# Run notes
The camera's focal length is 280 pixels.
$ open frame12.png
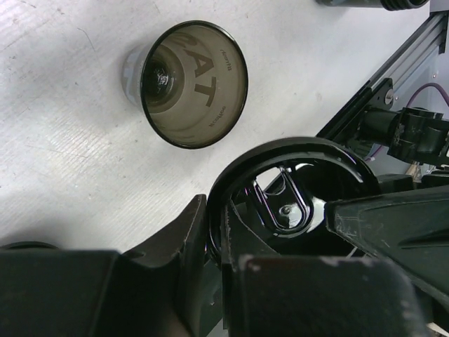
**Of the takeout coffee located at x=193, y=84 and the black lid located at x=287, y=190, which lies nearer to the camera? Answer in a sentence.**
Of the black lid located at x=287, y=190 and the takeout coffee located at x=193, y=84, the one nearer the lens is the black lid.

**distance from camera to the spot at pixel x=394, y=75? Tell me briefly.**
The spot at pixel x=394, y=75 sits 0.536 m from the camera.

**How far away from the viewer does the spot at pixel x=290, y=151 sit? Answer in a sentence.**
The camera depth at the spot at pixel x=290, y=151 is 0.128 m.

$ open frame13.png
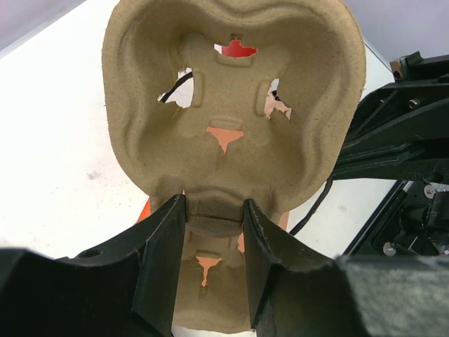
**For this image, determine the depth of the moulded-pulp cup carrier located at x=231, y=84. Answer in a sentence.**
Relative to the camera, the moulded-pulp cup carrier located at x=231, y=84 sits at a depth of 0.146 m.

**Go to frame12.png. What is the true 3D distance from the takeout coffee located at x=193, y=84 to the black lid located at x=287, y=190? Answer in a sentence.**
From the takeout coffee located at x=193, y=84 to the black lid located at x=287, y=190 it is 0.164 m.

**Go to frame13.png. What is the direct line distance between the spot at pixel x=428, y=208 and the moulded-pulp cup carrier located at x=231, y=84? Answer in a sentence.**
The Euclidean distance from the spot at pixel x=428, y=208 to the moulded-pulp cup carrier located at x=231, y=84 measures 0.539 m.

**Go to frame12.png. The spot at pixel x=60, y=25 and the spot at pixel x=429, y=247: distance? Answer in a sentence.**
The distance from the spot at pixel x=60, y=25 to the spot at pixel x=429, y=247 is 0.282 m.

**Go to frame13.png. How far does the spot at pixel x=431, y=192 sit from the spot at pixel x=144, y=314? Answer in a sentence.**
The spot at pixel x=144, y=314 and the spot at pixel x=431, y=192 sit about 0.698 m from each other.

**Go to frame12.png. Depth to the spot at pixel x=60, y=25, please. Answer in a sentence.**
The range from the camera to the spot at pixel x=60, y=25 is 0.213 m.

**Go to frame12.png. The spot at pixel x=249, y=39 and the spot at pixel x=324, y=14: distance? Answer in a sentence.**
The vector from the spot at pixel x=249, y=39 to the spot at pixel x=324, y=14 has a length of 0.134 m.

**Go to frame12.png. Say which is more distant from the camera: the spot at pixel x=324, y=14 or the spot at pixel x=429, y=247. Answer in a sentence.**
Between the spot at pixel x=324, y=14 and the spot at pixel x=429, y=247, the more distant from the lens is the spot at pixel x=324, y=14.

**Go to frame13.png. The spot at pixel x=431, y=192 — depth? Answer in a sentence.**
The camera's distance to the spot at pixel x=431, y=192 comes out to 0.589 m.

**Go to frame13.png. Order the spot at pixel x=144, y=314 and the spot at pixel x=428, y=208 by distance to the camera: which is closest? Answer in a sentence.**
Checking the spot at pixel x=144, y=314 against the spot at pixel x=428, y=208, the one with less depth is the spot at pixel x=144, y=314.

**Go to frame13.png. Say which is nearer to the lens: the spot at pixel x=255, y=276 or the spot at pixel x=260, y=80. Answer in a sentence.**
Between the spot at pixel x=255, y=276 and the spot at pixel x=260, y=80, the one that comes first in depth is the spot at pixel x=255, y=276.

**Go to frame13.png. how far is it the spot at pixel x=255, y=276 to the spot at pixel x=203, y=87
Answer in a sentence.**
Going straight from the spot at pixel x=255, y=276 to the spot at pixel x=203, y=87 covers 0.102 m.

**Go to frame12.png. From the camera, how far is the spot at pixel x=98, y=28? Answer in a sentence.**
Measured from the camera, the spot at pixel x=98, y=28 is 0.228 m away.

